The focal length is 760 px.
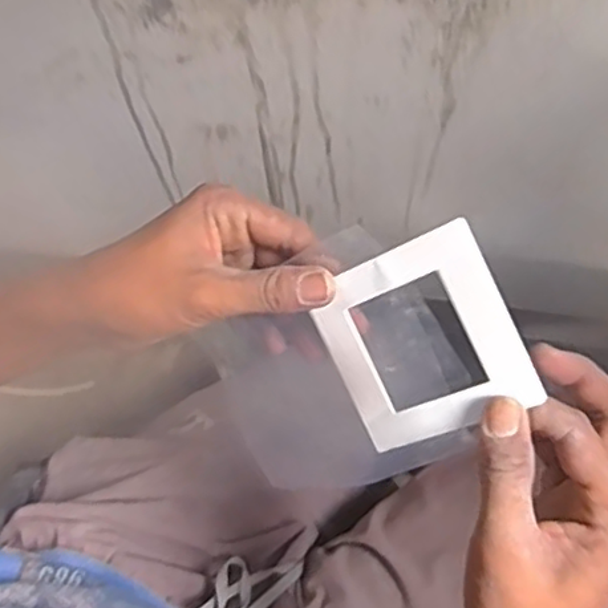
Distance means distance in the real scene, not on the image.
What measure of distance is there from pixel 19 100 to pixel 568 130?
15.35 inches

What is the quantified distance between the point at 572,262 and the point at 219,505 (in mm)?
369

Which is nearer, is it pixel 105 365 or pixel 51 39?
pixel 51 39

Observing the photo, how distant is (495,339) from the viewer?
325mm

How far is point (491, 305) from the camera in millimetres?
323

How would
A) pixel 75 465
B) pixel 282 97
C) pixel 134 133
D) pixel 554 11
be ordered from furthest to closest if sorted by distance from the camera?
pixel 75 465
pixel 134 133
pixel 282 97
pixel 554 11

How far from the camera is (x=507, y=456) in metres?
0.31

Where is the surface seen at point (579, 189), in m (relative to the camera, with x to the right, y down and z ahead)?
(0.205, -0.086, 0.561)

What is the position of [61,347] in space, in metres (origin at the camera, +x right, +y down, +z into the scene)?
(-0.123, 0.022, 0.386)

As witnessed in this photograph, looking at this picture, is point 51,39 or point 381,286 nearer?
point 381,286

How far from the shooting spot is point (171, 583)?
0.55 metres

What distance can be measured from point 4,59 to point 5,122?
2.78 inches

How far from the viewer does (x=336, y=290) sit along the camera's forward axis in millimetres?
350

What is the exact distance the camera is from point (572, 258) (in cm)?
66.2

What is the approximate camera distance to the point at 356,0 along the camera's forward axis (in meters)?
0.42

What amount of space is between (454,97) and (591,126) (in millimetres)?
92

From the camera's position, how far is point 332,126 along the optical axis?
54.8 centimetres

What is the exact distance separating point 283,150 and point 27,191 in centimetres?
22.6

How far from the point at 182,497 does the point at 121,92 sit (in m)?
0.31

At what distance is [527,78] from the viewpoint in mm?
463

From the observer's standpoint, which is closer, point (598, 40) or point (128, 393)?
point (598, 40)

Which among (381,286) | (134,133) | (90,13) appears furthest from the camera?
(134,133)

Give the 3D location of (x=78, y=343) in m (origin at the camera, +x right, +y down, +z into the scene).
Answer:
(-0.111, 0.019, 0.375)
